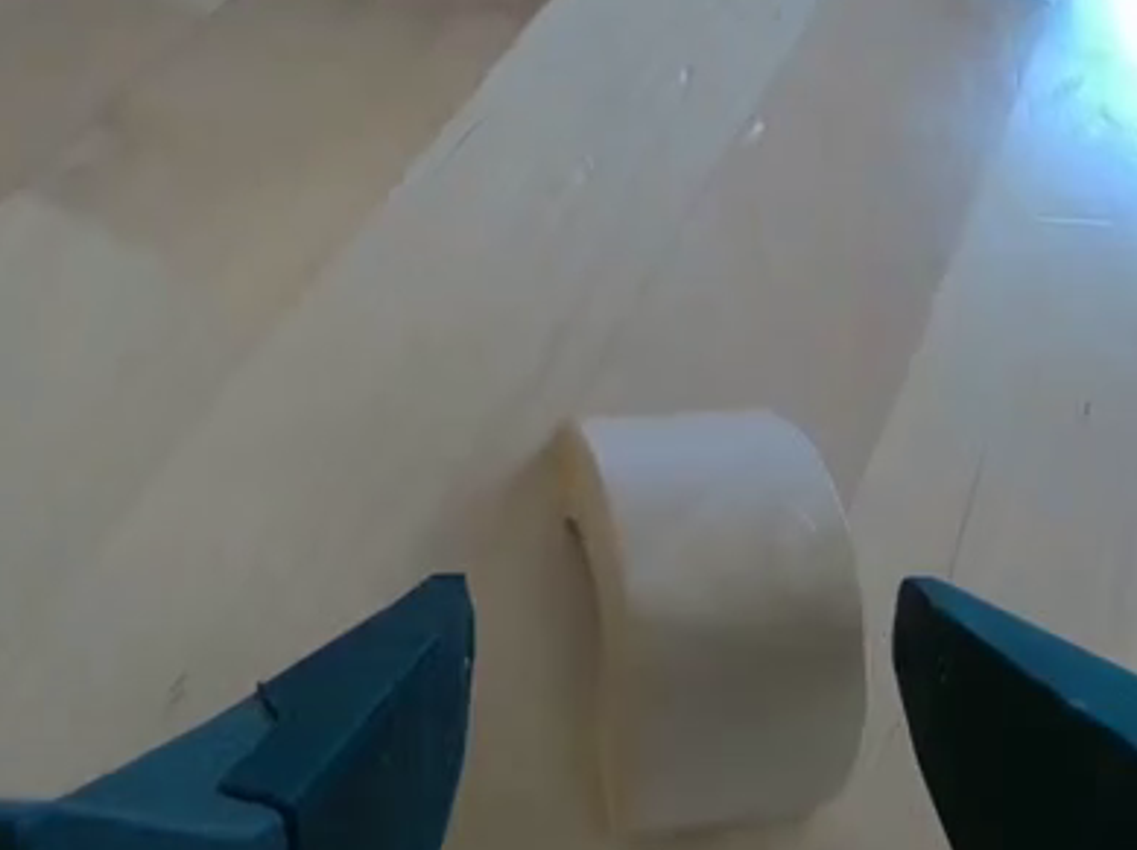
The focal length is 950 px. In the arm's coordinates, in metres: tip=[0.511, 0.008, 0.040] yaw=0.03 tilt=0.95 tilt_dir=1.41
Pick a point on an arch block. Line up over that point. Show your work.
Arch block: pixel (714, 614)
Where the gripper would land: (640, 679)
Offset right in the image ≈ 0.008 m
Offset up in the image ≈ 0.007 m
Image right, in the arm's axes = (cos(yaw), sin(yaw)) = (cos(0.03), sin(0.03)) = (1.000, 0.030)
Image up, in the arm's axes = (-sin(yaw), cos(yaw)) = (-0.030, 1.000)
Move = offset right × image right + offset up × image up = 0.008 × (1.000, 0.030) + 0.007 × (-0.030, 1.000) = (0.008, 0.007) m
New position = tip + move = (0.511, 0.008) + (0.008, 0.007) = (0.519, 0.015) m
Length of the move = √(0.008² + 0.007²) = 0.011 m
Lined up before moving (within 0.02 m)? 0.011 < 0.02, so yes
